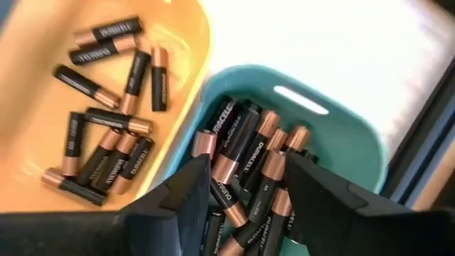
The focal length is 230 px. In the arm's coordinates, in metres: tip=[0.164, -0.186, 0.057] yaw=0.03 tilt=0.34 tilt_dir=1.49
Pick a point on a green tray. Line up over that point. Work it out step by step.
Green tray: pixel (244, 153)
Where the gripper would land: (240, 155)
Offset right in the image ≈ 0.003 m
Offset up in the image ≈ 0.000 m
Image right, in the arm's axes = (cos(yaw), sin(yaw)) = (cos(0.03), sin(0.03)) = (1.000, 0.030)
Image up, in the arm's axes = (-sin(yaw), cos(yaw)) = (-0.030, 1.000)
Move = offset right × image right + offset up × image up = 0.003 × (1.000, 0.030) + 0.000 × (-0.030, 1.000) = (0.003, 0.000) m
Target = tip + move = (0.164, -0.186) + (0.003, 0.000) = (0.167, -0.186) m
Length of the move = √(0.003² + 0.000²) = 0.003 m
Already lined up (within 0.02 m)? 0.003 < 0.02, so yes
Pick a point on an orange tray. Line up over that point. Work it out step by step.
Orange tray: pixel (106, 128)
Where the gripper would land: (240, 155)
Offset right in the image ≈ -0.092 m
Offset up in the image ≈ 0.017 m
Image right, in the arm's axes = (cos(yaw), sin(yaw)) = (cos(0.03), sin(0.03)) = (1.000, 0.030)
Image up, in the arm's axes = (-sin(yaw), cos(yaw)) = (-0.030, 1.000)
Move = offset right × image right + offset up × image up = -0.092 × (1.000, 0.030) + 0.017 × (-0.030, 1.000) = (-0.093, 0.014) m
Target = tip + move = (0.164, -0.186) + (-0.093, 0.014) = (0.071, -0.172) m
Length of the move = √((-0.093)² + 0.014²) = 0.094 m
Already lined up (within 0.02 m)? 0.094 ≥ 0.02, so no
